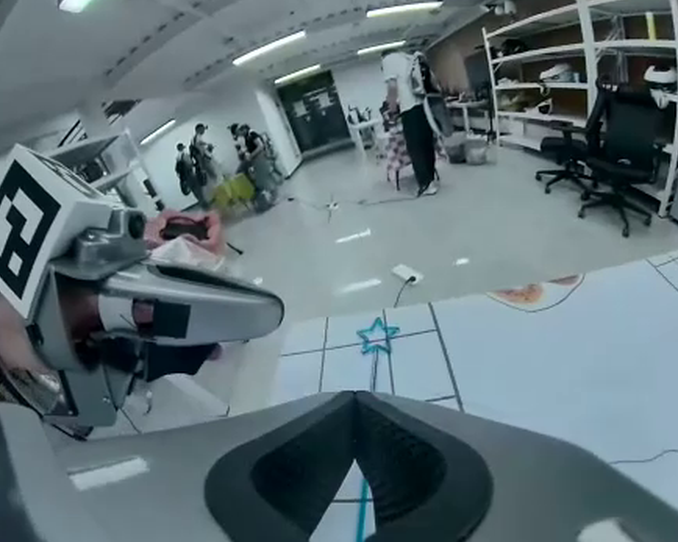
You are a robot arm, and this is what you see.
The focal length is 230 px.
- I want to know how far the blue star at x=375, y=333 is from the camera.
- Depth: 9.4 inches.
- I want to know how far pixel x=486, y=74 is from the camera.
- Depth: 119.7 inches.
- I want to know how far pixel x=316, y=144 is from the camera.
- Depth: 216.3 inches.
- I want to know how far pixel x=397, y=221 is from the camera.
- Depth: 85.4 inches.
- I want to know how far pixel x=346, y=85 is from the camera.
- Depth: 177.3 inches.
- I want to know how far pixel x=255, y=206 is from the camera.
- Depth: 158.6 inches.
